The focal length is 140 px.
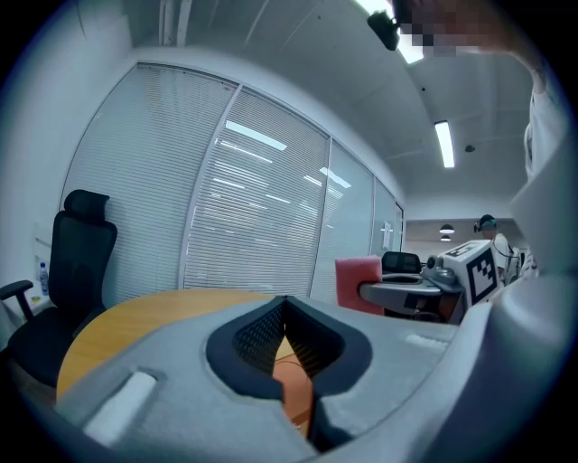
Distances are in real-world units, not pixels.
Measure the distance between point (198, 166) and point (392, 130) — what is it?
11.256 feet

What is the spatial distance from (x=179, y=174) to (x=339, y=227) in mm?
1604

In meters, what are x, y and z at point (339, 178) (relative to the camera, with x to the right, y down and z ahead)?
(0.624, -0.633, 1.576)

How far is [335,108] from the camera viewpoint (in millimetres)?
1647

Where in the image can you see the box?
[294, 388]

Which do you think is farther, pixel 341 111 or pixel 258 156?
pixel 341 111

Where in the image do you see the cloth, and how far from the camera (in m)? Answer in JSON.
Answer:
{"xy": [358, 281], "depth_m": 0.165}

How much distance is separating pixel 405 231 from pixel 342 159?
143.79 inches

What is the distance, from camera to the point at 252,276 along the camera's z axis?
100.9cm

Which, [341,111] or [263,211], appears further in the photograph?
[341,111]

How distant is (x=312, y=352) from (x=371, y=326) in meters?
0.041

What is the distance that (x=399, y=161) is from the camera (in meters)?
2.632

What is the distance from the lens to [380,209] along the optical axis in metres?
2.241

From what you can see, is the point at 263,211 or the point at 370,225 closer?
the point at 263,211

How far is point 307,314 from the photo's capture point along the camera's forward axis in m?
0.077

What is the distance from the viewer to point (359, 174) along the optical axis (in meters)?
1.866

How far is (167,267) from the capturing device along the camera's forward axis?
708 millimetres

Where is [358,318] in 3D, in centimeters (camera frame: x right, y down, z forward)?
(4.1, 5.3, 6.7)

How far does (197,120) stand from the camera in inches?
29.70
